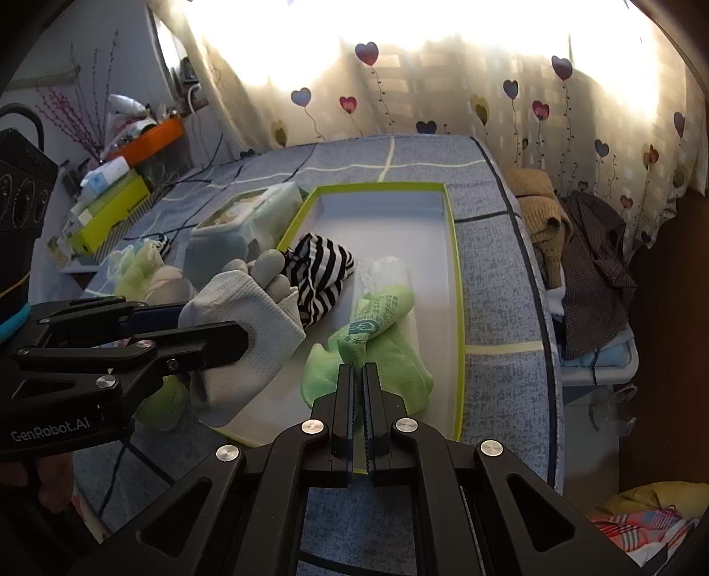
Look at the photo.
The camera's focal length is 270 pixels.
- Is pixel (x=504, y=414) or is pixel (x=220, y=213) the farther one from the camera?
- Pixel (x=220, y=213).
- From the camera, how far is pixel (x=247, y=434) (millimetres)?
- Approximately 166 mm.
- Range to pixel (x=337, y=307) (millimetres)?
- Approximately 221 mm.
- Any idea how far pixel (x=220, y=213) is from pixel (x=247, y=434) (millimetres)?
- Approximately 203 mm.
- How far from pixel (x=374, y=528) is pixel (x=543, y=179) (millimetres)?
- Approximately 597 mm.
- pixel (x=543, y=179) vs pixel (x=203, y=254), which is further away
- Pixel (x=543, y=179).
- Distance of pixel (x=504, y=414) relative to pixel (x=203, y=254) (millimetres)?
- Approximately 265 mm.
